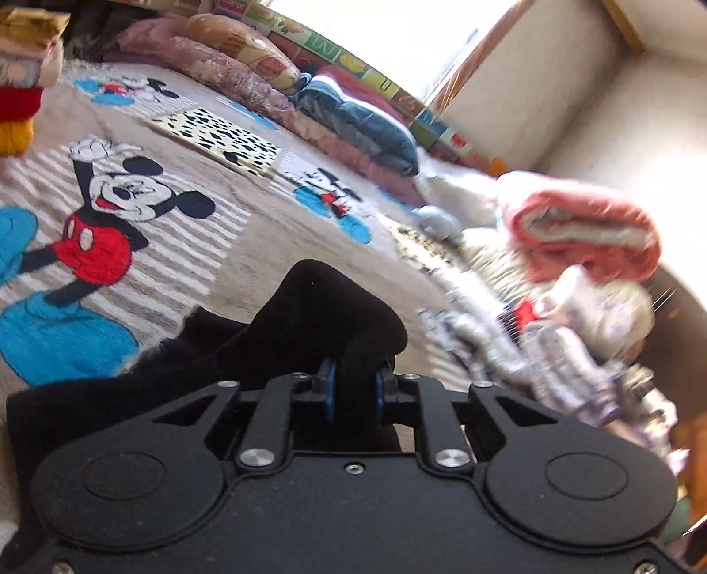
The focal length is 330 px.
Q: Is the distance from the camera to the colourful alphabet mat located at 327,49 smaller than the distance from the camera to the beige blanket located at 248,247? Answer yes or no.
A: no
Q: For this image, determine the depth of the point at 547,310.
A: Roughly 677 millimeters from the viewpoint.
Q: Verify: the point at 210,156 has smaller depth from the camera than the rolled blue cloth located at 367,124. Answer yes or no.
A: yes
